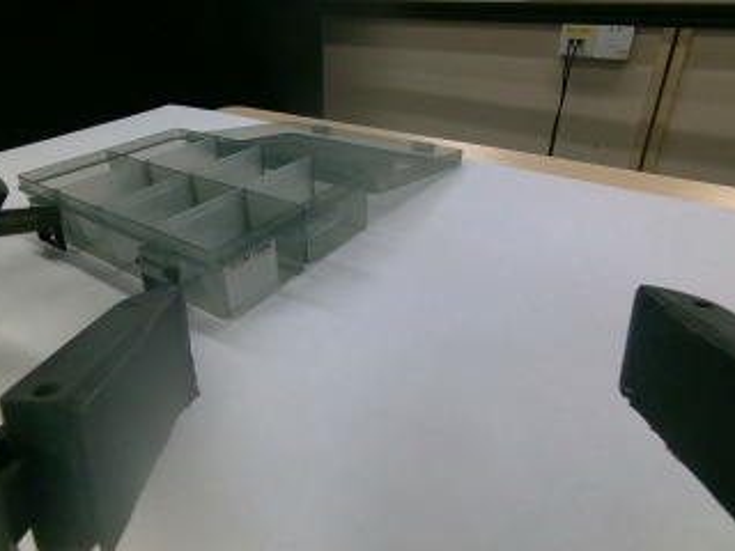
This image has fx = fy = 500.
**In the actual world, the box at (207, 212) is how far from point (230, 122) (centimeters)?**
Close to 33.1 centimeters.

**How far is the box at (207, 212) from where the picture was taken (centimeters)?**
Somewhere near 27.4 centimeters.

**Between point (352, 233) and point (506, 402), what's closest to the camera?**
Point (506, 402) is closest.

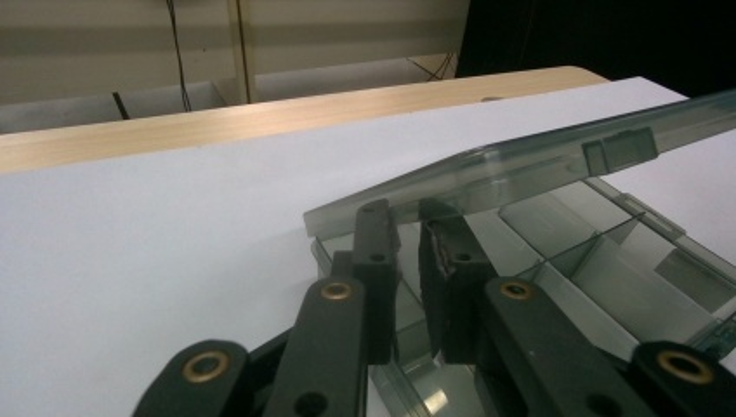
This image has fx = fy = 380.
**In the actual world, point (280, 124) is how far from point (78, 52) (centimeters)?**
Close to 108.6 centimeters.

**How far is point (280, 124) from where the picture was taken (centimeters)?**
Somewhere near 38.6 centimeters.

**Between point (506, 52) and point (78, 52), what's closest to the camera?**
Point (78, 52) is closest.

